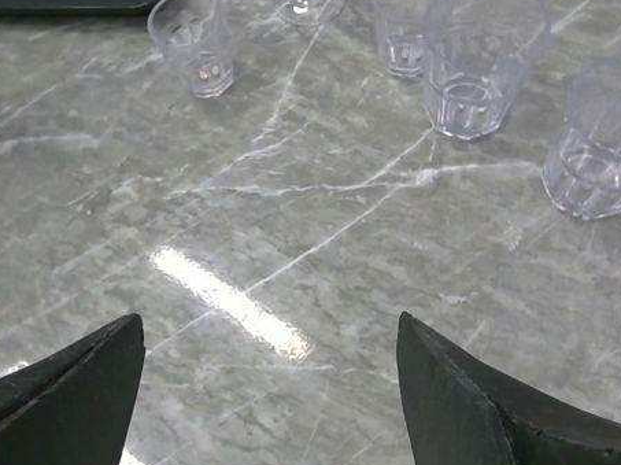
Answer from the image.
**Which way must you shift to be aligned with the short faceted tumbler @ x=484, y=28: left or right? Return JSON.**
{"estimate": "right"}

**How far ahead along the tool axis is the short faceted tumbler @ x=484, y=28 from the TCP in mm? Return JSON.**
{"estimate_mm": 375}

